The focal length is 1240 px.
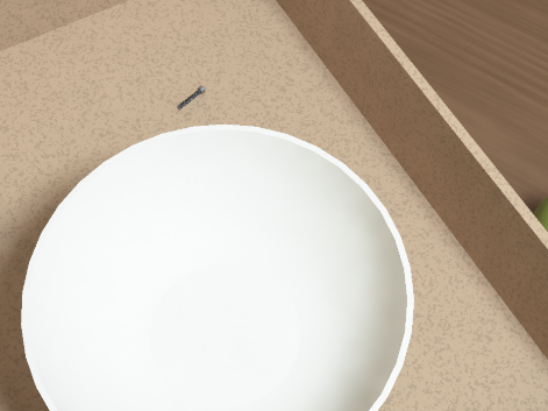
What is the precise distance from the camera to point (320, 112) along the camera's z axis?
76.5 cm

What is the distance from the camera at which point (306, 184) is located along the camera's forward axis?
63.5 centimetres

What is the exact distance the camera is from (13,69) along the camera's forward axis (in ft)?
2.492

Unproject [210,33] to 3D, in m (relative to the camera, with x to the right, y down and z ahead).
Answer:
(-0.041, -0.110, 0.789)

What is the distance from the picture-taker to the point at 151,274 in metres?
0.650

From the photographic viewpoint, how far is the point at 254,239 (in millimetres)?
654

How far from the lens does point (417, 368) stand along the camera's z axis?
0.683 metres

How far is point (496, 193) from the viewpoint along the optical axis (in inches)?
26.28

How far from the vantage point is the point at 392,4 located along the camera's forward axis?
820 mm

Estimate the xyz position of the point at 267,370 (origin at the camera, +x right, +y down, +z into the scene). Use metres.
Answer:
(-0.004, 0.083, 0.627)

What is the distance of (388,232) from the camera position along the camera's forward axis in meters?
0.602
